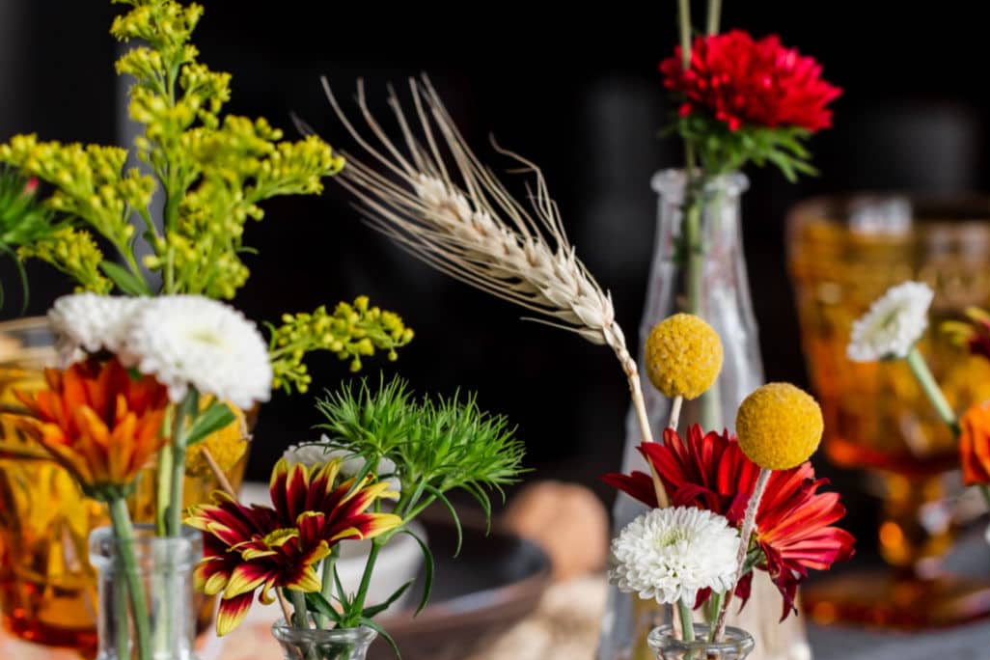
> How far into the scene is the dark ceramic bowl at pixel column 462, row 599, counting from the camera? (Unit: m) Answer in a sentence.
Measured from the camera, the dark ceramic bowl at pixel column 462, row 599 is 1.079 metres away.
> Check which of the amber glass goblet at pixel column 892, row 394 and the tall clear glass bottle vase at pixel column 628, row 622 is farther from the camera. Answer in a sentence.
Depth comparison of the amber glass goblet at pixel column 892, row 394 and the tall clear glass bottle vase at pixel column 628, row 622: the farther is the amber glass goblet.
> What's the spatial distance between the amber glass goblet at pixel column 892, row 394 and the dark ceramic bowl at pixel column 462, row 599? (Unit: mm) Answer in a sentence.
distance from the amber glass goblet at pixel column 892, row 394 to the dark ceramic bowl at pixel column 462, row 599 is roughly 218 millimetres
